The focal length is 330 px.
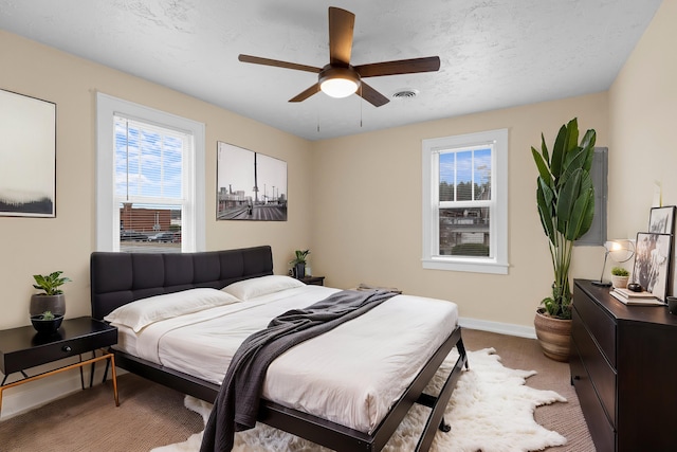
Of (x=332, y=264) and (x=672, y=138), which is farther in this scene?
(x=332, y=264)

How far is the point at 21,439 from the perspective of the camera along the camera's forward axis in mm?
2119

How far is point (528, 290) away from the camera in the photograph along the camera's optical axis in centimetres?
398

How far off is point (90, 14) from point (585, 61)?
3.87 m

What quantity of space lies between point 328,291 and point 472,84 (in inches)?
102

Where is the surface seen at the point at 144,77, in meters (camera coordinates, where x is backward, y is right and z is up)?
(-3.20, -1.86, 1.42)

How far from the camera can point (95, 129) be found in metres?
2.90

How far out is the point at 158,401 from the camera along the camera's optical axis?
2572mm

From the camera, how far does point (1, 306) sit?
240cm

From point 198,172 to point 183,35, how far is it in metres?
1.54

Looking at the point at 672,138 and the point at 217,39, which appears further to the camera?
the point at 217,39

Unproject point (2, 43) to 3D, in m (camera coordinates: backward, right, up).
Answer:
(-2.40, -2.41, 1.31)

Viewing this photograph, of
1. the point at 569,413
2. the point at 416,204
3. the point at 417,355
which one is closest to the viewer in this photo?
the point at 417,355

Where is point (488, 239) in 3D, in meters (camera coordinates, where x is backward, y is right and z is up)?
(-4.32, 1.94, -0.18)

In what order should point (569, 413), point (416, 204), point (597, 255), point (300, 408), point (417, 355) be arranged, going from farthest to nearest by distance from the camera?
point (416, 204) > point (597, 255) > point (569, 413) > point (417, 355) > point (300, 408)

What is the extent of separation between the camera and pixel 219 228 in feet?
13.1

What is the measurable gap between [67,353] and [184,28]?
7.84 feet

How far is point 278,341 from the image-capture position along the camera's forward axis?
6.46ft

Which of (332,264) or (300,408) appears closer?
(300,408)

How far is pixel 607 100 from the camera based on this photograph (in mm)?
3547

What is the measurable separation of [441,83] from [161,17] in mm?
2456

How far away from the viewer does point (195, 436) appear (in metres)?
2.10

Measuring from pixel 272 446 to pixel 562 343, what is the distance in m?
2.84
